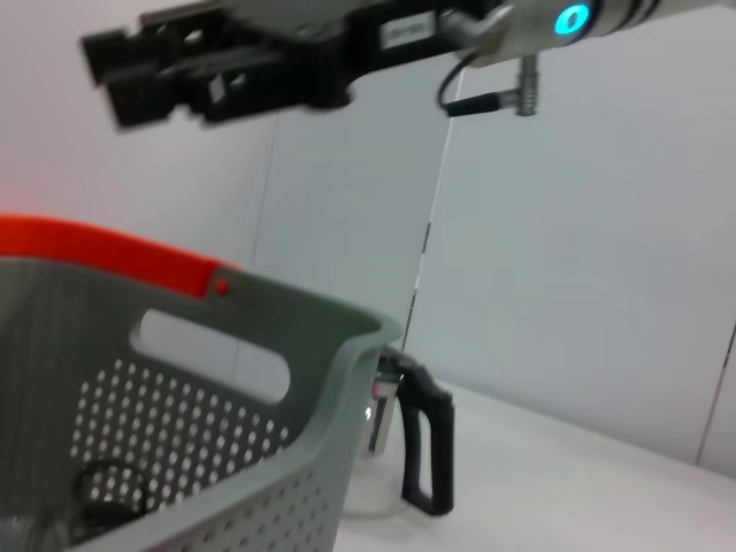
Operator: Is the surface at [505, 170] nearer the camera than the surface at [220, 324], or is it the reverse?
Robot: the surface at [220, 324]
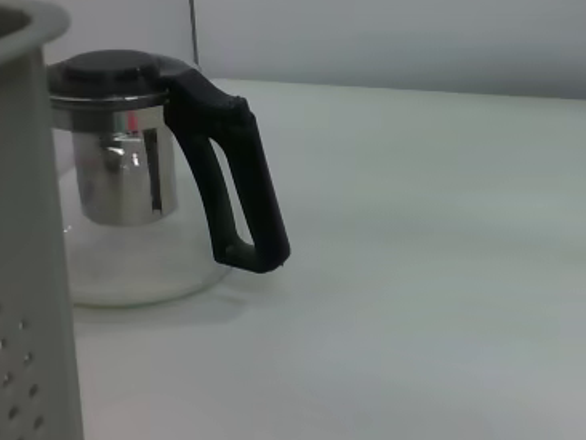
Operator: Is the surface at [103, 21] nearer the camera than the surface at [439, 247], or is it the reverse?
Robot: the surface at [439, 247]
